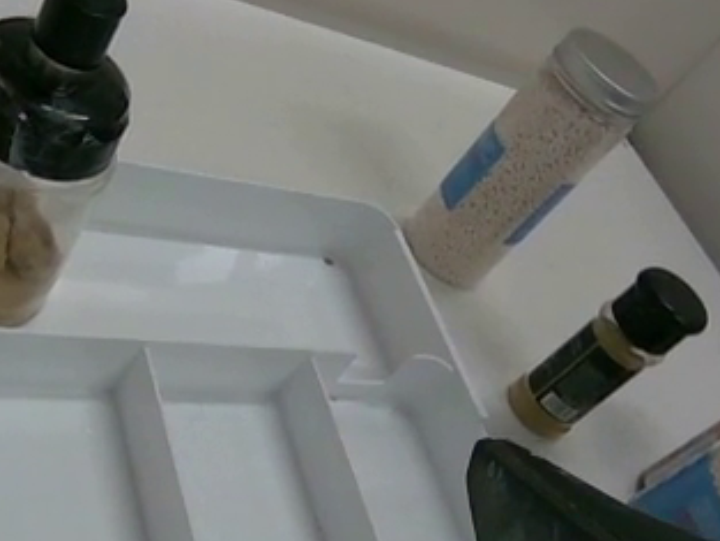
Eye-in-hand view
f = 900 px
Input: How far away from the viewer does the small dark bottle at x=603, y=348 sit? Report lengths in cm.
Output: 47.3 cm or so.
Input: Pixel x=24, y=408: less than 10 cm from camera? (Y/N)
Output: N.
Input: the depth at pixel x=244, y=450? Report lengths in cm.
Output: Around 37.6 cm.
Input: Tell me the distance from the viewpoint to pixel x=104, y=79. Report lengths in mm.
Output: 300 mm.
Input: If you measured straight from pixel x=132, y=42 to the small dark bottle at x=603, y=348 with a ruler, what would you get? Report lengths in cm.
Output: Somewhere around 32.3 cm.
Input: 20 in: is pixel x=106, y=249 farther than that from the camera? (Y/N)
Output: N.
